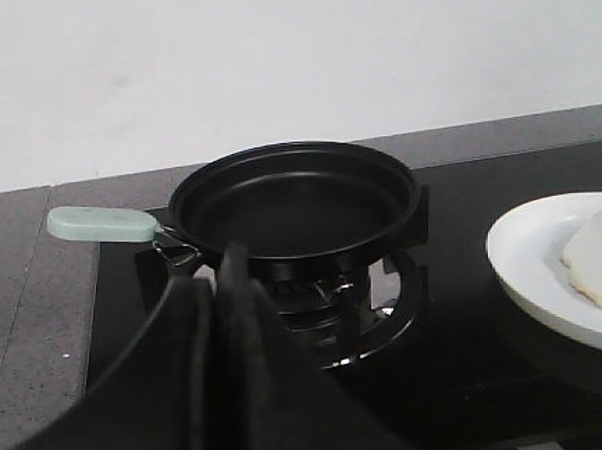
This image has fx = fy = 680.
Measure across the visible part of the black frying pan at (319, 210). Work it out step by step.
True span ≈ 22.3 cm
Edges: (48, 222), (417, 206)
Span in pixels = √((417 − 48)² + (222 − 206)²) = 369 px
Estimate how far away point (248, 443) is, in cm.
7.4
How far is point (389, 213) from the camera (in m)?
0.454
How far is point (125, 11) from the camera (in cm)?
66.4
